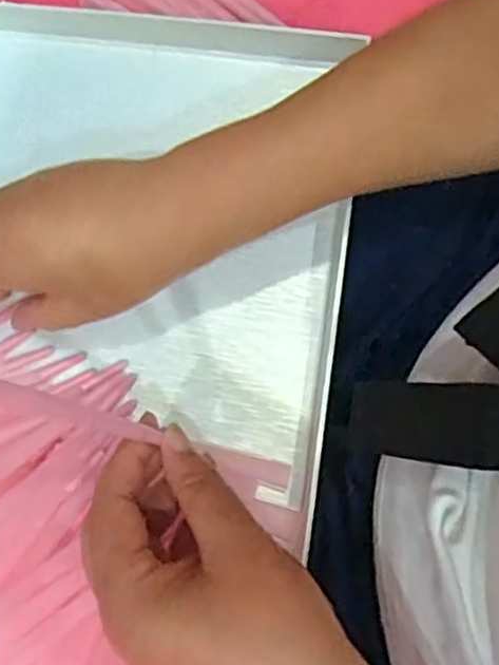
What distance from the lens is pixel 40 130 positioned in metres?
0.421

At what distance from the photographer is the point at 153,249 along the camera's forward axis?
12.92 inches

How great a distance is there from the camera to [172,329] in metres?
0.405

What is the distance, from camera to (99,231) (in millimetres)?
327

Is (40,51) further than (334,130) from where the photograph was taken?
Yes

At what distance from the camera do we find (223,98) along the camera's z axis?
428 mm

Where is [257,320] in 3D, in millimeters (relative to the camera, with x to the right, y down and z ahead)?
(4, -7, 405)

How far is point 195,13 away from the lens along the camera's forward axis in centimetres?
58.1

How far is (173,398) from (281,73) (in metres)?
0.200

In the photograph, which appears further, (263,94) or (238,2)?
(238,2)

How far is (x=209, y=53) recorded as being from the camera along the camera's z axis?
0.428 metres

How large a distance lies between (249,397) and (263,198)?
120 millimetres

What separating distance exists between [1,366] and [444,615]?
0.250 m

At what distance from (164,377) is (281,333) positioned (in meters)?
0.069

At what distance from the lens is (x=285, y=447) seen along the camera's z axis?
0.394m

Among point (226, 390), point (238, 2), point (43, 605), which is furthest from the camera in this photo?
point (238, 2)

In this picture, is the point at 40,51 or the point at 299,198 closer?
the point at 299,198

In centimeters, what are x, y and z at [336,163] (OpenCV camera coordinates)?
(3.8, -7.6, 32.2)

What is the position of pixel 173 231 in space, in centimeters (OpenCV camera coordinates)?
(-3.5, -4.6, 32.7)

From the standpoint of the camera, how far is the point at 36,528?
35.8 cm

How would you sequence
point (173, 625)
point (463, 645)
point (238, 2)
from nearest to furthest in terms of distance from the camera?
point (173, 625) < point (463, 645) < point (238, 2)

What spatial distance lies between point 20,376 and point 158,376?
0.077 m

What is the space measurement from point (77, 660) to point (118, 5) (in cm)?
47.5
